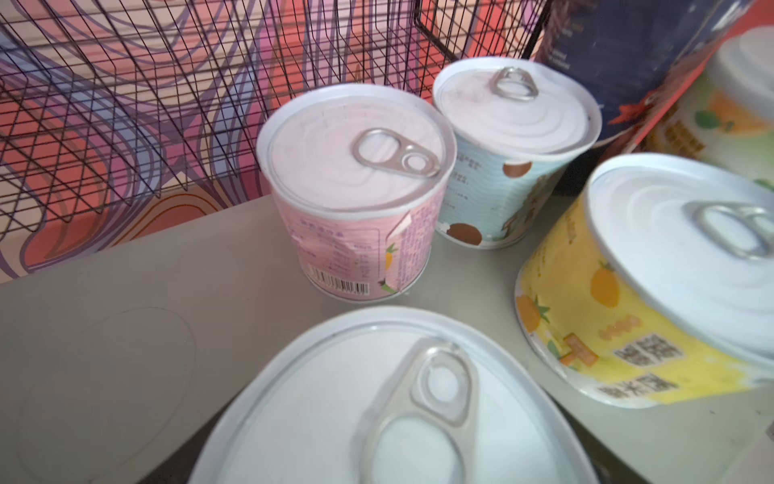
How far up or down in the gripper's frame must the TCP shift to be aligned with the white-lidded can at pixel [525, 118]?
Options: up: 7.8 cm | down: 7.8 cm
up: 7.8 cm
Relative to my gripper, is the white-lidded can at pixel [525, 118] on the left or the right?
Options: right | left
right
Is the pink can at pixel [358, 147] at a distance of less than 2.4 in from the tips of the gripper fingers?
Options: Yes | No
No
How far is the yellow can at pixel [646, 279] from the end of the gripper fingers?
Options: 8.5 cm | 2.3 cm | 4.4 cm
8.5 cm
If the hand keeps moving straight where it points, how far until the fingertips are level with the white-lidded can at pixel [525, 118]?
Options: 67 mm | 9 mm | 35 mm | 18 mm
67 mm
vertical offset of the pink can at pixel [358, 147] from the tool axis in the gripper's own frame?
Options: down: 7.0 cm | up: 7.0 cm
up: 7.0 cm
